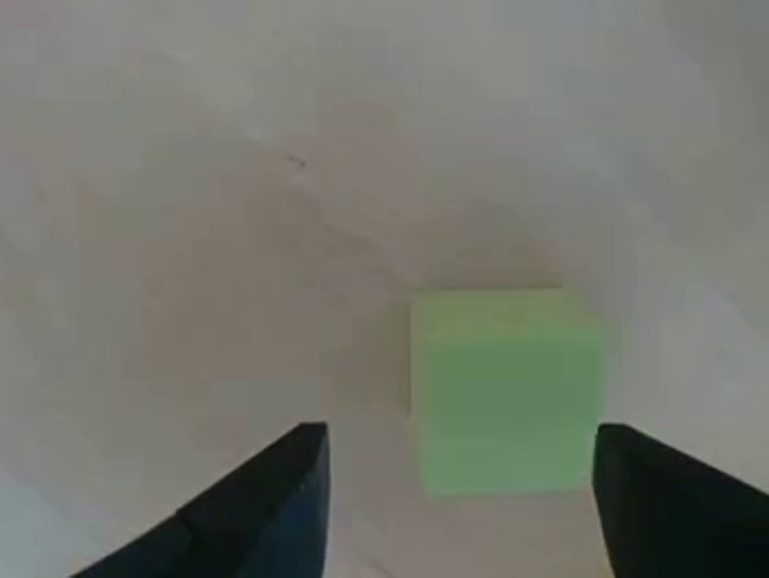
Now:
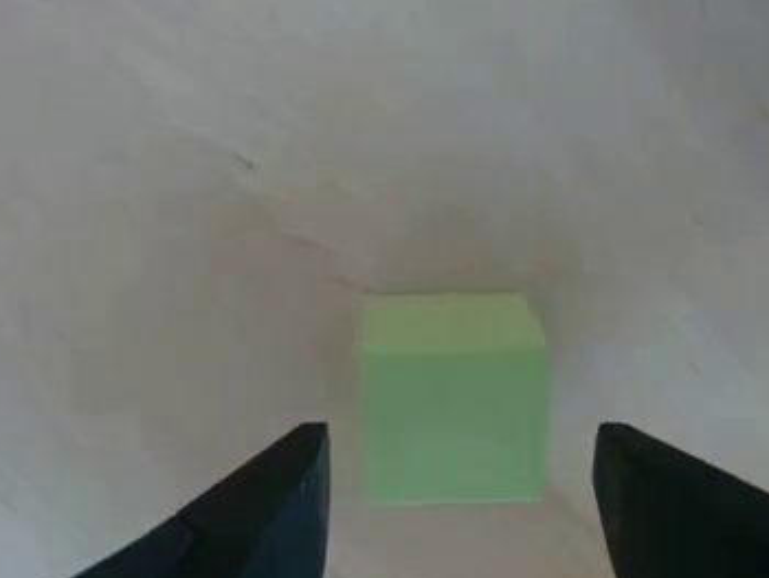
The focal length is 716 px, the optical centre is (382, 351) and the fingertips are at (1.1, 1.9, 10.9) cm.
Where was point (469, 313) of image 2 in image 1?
[515, 305]
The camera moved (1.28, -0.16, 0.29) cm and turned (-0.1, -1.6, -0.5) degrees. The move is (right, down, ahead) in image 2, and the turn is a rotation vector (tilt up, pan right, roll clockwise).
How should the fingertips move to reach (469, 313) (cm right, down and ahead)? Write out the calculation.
Same point in image 1: (515, 305)
Lens distortion: small
With the camera's turn undone = (515, 305) rotated by (0.1, 1.6, 0.5) degrees = (536, 305)
Disparity in x = 536 - 469 = 67 px
Pixels from centre = 536 - 382 = 154 px
Depth = (focal length × move right - pixels from centre × move ahead) / disparity = (716 × 1.28 - 154 × 0.29) / 67 = (916.48 - 44.66) / 67 = 871.82 / 67 = 13.0 cm
Right of the camera = (x - centre x) × depth / focal length = (469 - 382) × 13.0 / 716 = 1.6 cm
Down from the camera = (y - centre y) × depth / focal length = (313 - 351) × 13.0 / 716 = -0.7 cm
Offset = (right, down, depth) - fingertips = (1.6, -0.7, 13.0) - (1.1, 1.9, 10.9) = (0.5, -2.6, 2.1) cm
Would the fingertips close on that exact spot? no
